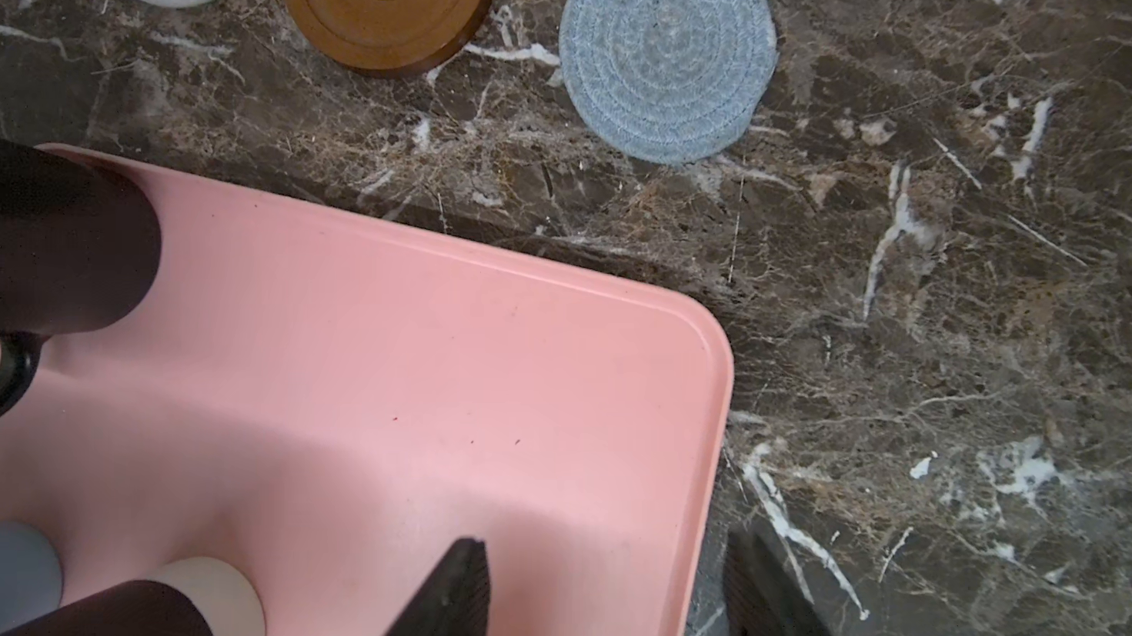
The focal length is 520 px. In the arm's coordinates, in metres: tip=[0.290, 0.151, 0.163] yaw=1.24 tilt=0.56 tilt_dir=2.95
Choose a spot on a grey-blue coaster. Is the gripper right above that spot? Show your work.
Grey-blue coaster: at (666, 18)
Spot straight below the gripper: (630, 414)
Offset right in the image ~ 0.020 m
Offset up in the image ~ 0.177 m
Image right, in the arm's axes = (cos(yaw), sin(yaw)) = (cos(1.24), sin(1.24)) = (0.325, 0.946)
Image up, in the arm's axes = (-sin(yaw), cos(yaw)) = (-0.946, 0.325)
Move = offset right * image right + offset up * image up = 0.020 * (0.325, 0.946) + 0.177 * (-0.946, 0.325) = (-0.161, 0.076) m
Target = tip + move = (0.290, 0.151) + (-0.161, 0.076) = (0.129, 0.227) m
Distance to move = sqrt((-0.161)**2 + 0.076**2) = 0.178 m
Lined up (within 0.02 m)? 0.178 >= 0.02, so no
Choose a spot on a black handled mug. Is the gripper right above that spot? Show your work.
Black handled mug: at (15, 239)
Spot straight below the gripper: (630, 414)
Offset right in the image ~ -0.235 m
Offset up in the image ~ 0.073 m
Image right, in the arm's axes = (cos(yaw), sin(yaw)) = (cos(1.24), sin(1.24)) = (0.325, 0.946)
Image up, in the arm's axes = (-sin(yaw), cos(yaw)) = (-0.946, 0.325)
Move = offset right * image right + offset up * image up = -0.235 * (0.325, 0.946) + 0.073 * (-0.946, 0.325) = (-0.145, -0.199) m
Target = tip + move = (0.290, 0.151) + (-0.145, -0.199) = (0.145, -0.048) m
Distance to move = sqrt((-0.145)**2 + (-0.199)**2) = 0.246 m
Lined up (within 0.02 m)? 0.246 >= 0.02, so no
